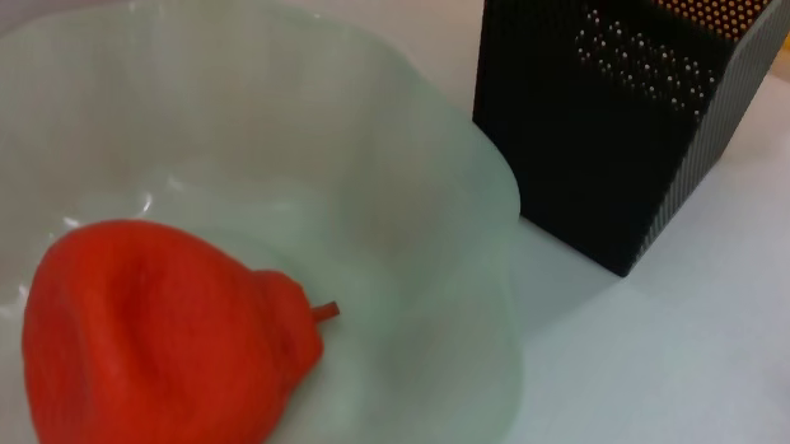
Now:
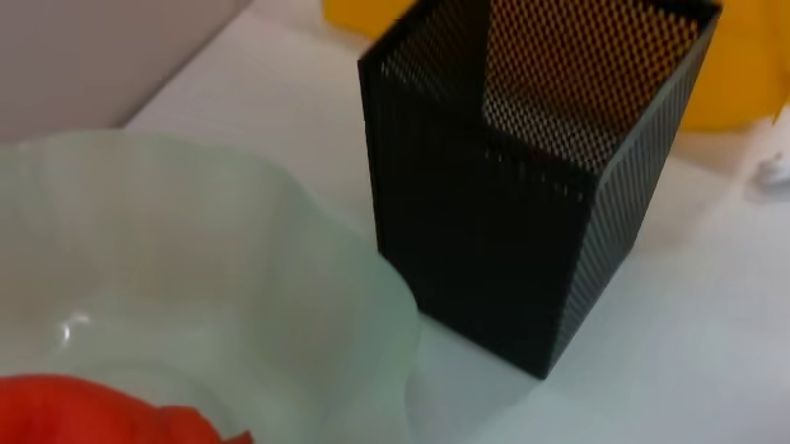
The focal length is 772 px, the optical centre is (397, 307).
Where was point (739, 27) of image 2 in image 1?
out of view
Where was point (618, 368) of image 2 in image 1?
[699, 272]
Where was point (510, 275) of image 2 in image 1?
[612, 162]
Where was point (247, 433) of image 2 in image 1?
[333, 303]
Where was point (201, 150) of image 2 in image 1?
[304, 20]
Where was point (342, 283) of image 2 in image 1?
[440, 160]
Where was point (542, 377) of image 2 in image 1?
[623, 275]
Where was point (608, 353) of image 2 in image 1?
[689, 257]
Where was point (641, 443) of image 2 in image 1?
[717, 344]
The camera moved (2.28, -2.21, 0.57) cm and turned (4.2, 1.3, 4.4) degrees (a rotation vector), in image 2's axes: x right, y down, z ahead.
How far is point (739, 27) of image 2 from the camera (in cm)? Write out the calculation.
Same point in image 1: out of view, so can't triangulate
Depth by eye ≈ 27.2 cm
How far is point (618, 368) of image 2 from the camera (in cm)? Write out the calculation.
Same point in image 1: (699, 272)
Lens distortion: small
Corrected for the turn = (699, 272) rotated by (-4.2, -1.3, -4.4) degrees = (677, 306)
Shift in y = 306 - 368 = -62 px
Pixels from centre = 306 - 307 = -1 px
Depth = (focal length * move down - pixels from centre * move ahead) / shift = (772 * (-2.21) - (-1) * 0.57) / (-62) = (-1706.12 - (-0.57)) / (-62) = -1705.55 / (-62) = 27.5 cm
